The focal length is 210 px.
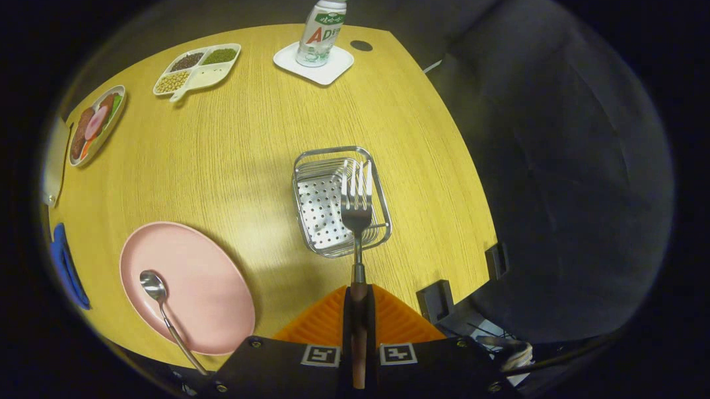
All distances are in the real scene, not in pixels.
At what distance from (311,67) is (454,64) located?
0.546m

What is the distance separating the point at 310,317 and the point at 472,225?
363 millimetres

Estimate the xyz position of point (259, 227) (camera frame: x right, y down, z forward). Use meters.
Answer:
(-0.117, 0.039, 0.239)

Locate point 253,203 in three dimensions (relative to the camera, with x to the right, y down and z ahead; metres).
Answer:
(-0.126, 0.006, 0.244)

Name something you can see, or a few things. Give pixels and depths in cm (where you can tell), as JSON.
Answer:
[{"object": "fork", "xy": [357, 222], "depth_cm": 16.0}, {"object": "wooden table", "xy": [250, 150], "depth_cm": 25.9}, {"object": "pink plate", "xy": [197, 288], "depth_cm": 18.1}, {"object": "wire cutlery holder", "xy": [337, 200]}, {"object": "spoon", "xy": [160, 295]}]

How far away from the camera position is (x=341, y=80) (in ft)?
1.130

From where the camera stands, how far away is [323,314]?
0.331ft

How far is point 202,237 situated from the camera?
0.635 ft

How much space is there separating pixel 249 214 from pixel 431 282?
289 millimetres

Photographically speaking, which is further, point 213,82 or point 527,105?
point 527,105

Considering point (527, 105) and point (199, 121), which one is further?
point (527, 105)

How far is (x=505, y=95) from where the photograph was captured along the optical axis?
45.2 cm

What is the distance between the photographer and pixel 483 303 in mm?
1053

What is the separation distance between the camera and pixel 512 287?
746 mm

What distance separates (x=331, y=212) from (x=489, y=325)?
201.4 centimetres

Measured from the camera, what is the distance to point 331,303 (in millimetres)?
115

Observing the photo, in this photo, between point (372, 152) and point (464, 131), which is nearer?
point (372, 152)

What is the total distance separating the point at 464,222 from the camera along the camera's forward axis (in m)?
0.354
